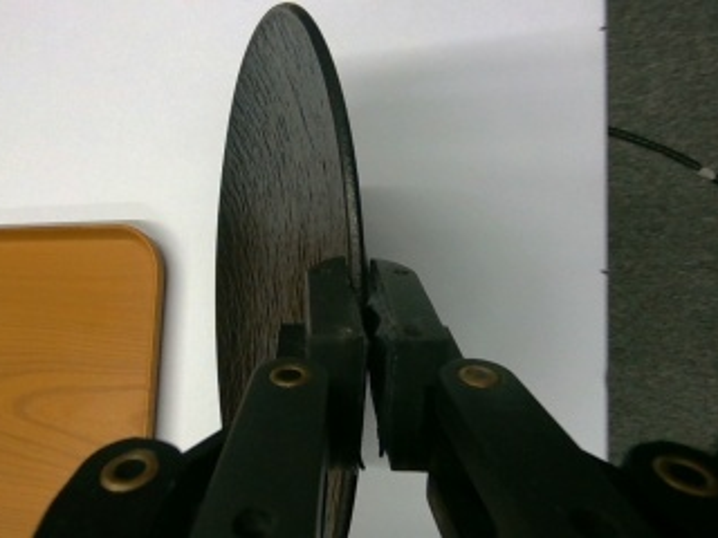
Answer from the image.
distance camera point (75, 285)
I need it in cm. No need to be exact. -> about 31cm
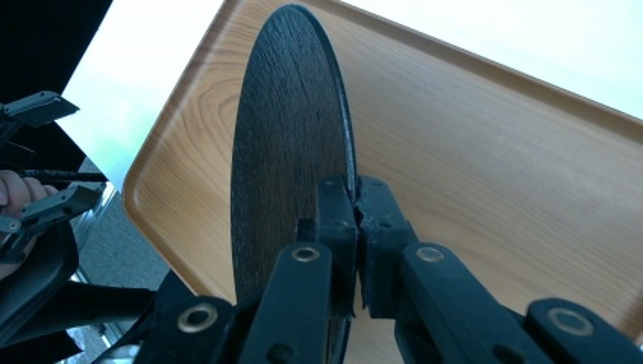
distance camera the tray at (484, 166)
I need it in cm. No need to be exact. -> about 21cm
